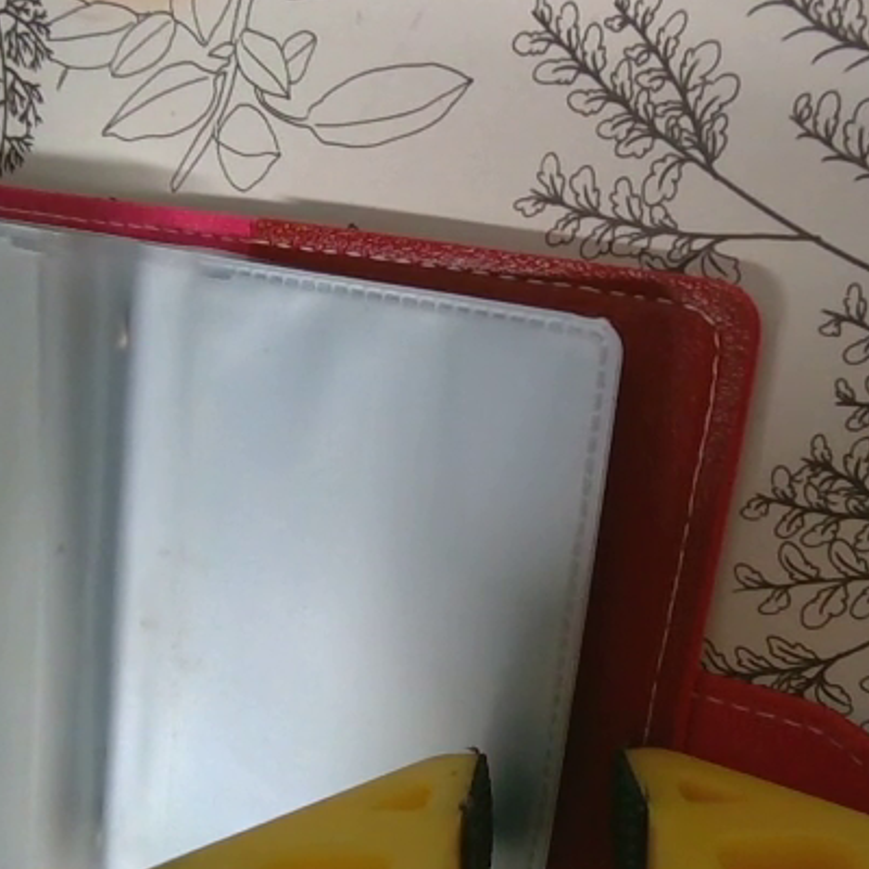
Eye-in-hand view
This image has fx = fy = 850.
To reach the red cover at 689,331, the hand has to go right.
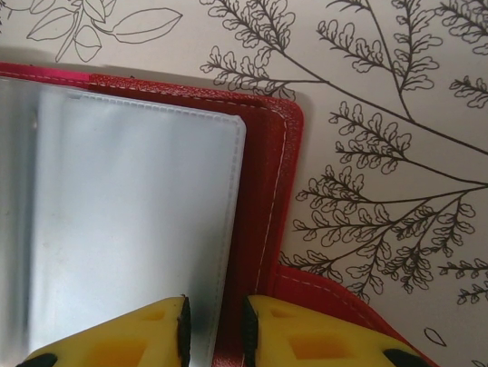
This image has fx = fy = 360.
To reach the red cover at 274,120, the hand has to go right.
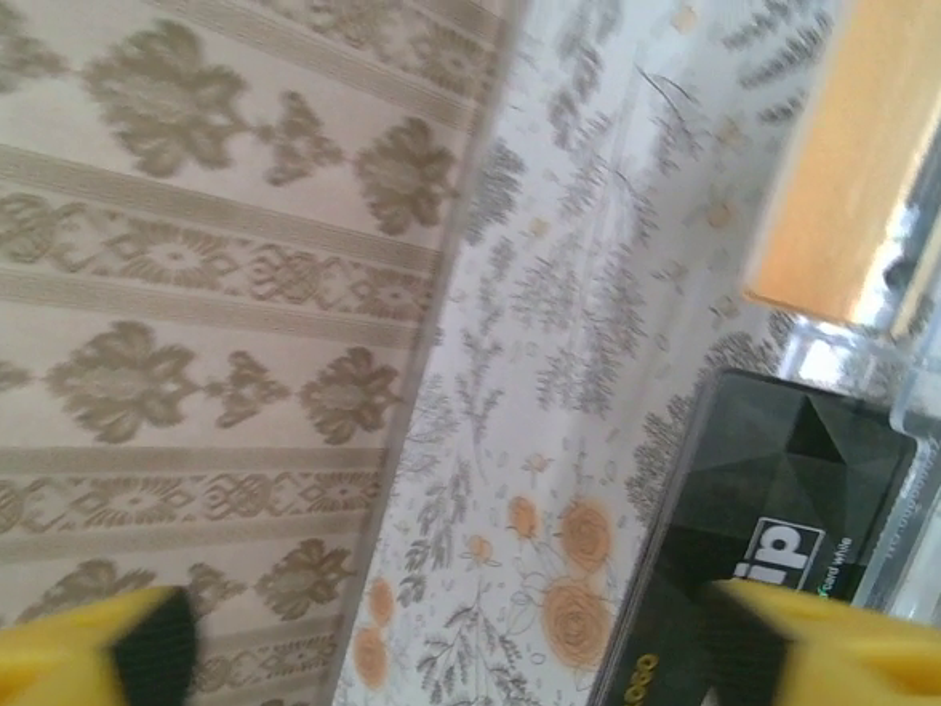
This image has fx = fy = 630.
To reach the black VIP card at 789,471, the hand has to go right.
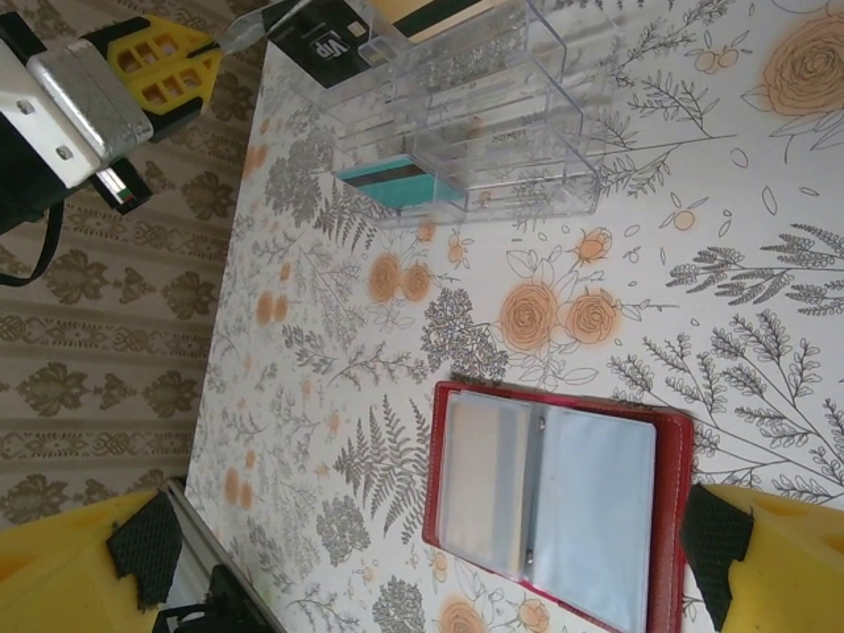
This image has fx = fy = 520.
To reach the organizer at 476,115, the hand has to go right.
